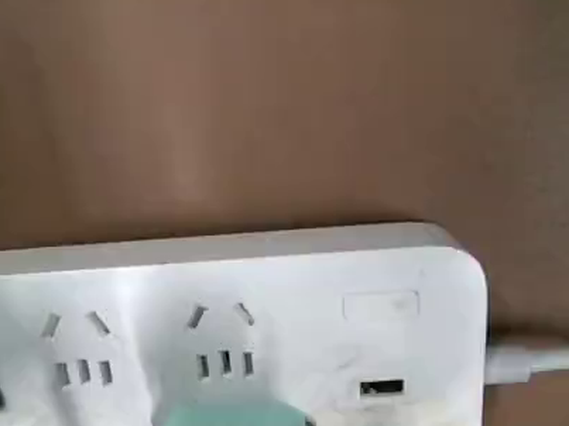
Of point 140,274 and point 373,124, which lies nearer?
point 140,274

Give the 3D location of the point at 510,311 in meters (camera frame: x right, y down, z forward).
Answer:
(0.074, 0.032, 0.179)

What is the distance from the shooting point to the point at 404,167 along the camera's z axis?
0.169 metres

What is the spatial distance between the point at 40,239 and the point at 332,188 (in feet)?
0.306

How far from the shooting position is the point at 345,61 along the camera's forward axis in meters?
0.162

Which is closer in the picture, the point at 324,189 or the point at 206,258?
the point at 206,258

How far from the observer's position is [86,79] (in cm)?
16.1

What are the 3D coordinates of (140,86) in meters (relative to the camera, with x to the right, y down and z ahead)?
(-0.042, -0.036, 0.162)

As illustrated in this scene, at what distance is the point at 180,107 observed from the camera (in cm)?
16.3

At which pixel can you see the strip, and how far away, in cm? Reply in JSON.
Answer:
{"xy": [301, 280], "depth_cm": 14.6}

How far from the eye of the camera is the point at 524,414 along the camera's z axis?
0.616 feet

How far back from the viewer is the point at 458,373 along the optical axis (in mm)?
152

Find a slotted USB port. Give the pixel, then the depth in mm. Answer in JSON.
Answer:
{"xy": [381, 388], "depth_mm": 152}

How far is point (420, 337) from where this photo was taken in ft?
0.491

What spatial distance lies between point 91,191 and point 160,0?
0.059 m

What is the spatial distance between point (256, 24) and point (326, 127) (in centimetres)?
3.5

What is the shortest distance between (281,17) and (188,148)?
0.046 m

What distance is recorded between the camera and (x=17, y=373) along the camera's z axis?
0.151m
